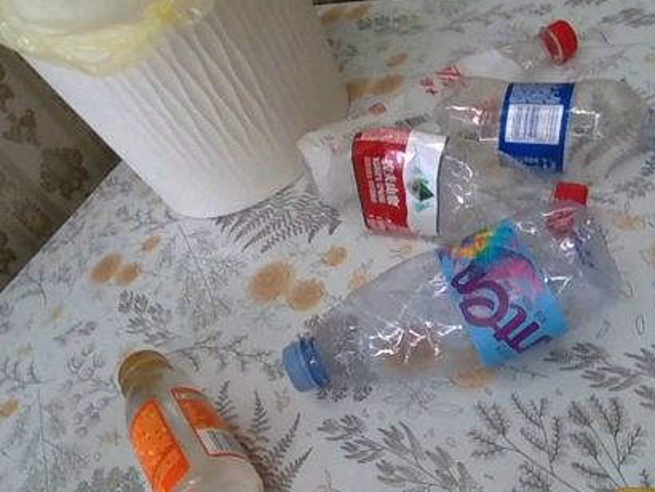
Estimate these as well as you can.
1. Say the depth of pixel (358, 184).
450 millimeters
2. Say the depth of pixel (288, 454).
388 millimeters
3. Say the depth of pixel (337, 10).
774 millimeters
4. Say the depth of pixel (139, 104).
477 millimeters
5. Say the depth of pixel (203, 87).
476 millimeters
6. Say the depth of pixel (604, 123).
408 millimeters
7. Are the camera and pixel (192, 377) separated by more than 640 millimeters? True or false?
False
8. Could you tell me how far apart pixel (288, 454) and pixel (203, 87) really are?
276 millimeters
